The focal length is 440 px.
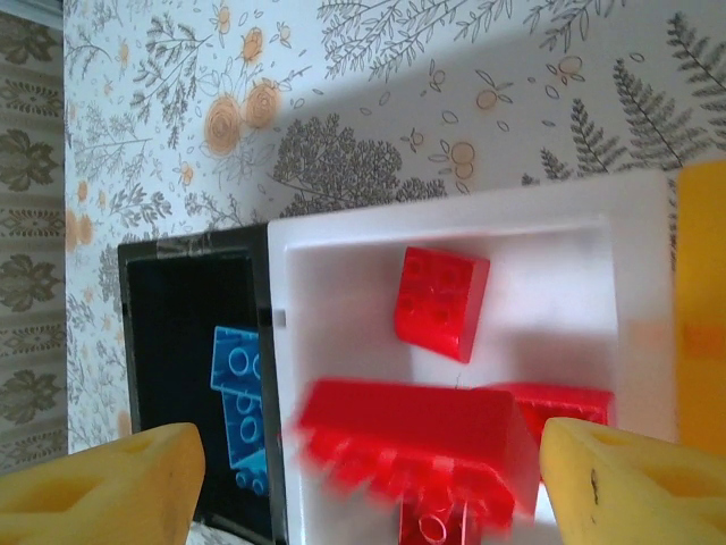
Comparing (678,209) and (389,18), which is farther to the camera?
(389,18)

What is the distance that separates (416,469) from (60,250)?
595 millimetres

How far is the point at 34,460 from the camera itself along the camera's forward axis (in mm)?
558

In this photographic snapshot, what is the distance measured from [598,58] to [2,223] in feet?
1.976

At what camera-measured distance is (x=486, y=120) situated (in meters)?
0.190

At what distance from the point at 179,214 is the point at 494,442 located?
1.000ft

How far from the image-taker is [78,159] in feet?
1.457

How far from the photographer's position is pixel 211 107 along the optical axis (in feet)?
1.003

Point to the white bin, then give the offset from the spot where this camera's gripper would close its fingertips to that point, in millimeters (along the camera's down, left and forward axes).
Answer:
(454, 210), offset (-52, -22, 24)

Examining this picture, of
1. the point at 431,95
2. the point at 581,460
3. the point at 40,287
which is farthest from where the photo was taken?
the point at 40,287

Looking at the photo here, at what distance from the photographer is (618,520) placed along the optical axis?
2.63 inches

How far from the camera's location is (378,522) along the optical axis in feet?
0.630

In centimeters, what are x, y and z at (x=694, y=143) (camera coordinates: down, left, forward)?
(-4.3, -11.1, 14.7)

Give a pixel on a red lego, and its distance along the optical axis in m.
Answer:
(408,449), 0.107 m

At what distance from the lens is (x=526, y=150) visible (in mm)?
181

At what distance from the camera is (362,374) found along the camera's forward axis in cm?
18.7

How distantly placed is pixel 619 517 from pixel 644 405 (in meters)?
0.034

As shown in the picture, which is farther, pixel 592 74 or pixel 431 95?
pixel 431 95

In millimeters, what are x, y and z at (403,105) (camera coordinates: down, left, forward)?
(-81, -18, 214)
